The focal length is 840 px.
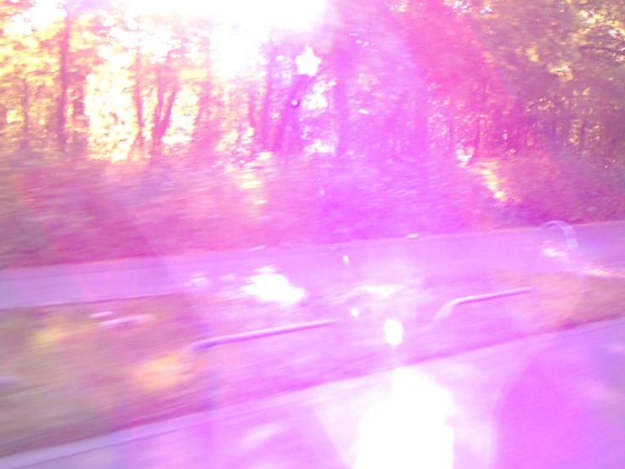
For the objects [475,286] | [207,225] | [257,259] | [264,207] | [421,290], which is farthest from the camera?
[264,207]

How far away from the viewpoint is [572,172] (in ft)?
58.6

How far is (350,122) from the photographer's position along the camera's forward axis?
26.1 meters

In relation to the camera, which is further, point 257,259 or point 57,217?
point 257,259

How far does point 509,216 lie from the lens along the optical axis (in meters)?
15.6

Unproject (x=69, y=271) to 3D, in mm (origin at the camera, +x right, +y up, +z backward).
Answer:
(-2666, -382, -9319)

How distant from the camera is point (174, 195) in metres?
11.8

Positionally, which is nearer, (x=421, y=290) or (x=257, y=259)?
(x=421, y=290)

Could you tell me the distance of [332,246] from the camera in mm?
11907

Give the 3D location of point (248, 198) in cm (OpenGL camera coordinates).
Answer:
(-92, 50, -1209)

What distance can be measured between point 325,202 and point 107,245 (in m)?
3.87

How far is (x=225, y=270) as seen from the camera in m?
9.81

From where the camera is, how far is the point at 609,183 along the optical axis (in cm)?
1856

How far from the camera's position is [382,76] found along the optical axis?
44.6ft

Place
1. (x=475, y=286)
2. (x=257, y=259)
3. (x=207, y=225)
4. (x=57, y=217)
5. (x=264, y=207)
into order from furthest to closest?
(x=264, y=207), (x=207, y=225), (x=257, y=259), (x=57, y=217), (x=475, y=286)

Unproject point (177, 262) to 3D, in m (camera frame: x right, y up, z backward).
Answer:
(-1.63, -0.31, -10.19)

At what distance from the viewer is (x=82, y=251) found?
10038mm

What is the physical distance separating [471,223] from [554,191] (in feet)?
8.87

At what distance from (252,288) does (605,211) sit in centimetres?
1168

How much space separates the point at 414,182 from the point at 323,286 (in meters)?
6.85

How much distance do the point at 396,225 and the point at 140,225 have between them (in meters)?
4.52

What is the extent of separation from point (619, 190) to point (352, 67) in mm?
9035

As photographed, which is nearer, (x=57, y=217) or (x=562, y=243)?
(x=57, y=217)
